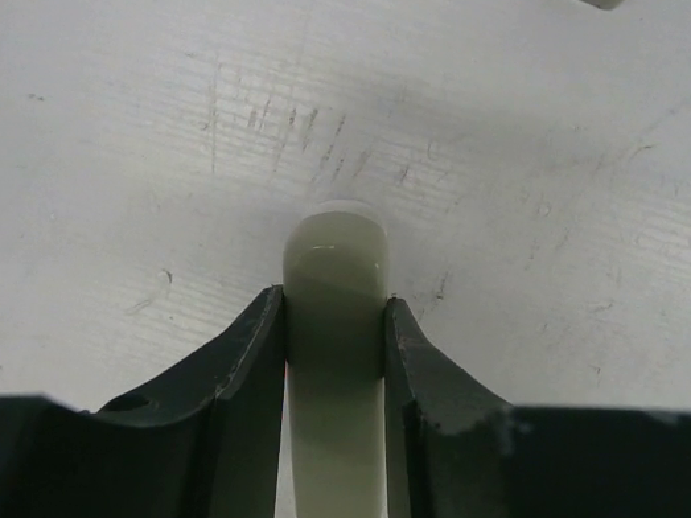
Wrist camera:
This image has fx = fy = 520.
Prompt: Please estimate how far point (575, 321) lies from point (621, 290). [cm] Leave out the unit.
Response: 2.0

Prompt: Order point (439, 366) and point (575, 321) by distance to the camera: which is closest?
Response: point (439, 366)

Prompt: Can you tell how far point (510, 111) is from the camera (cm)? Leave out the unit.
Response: 17.3

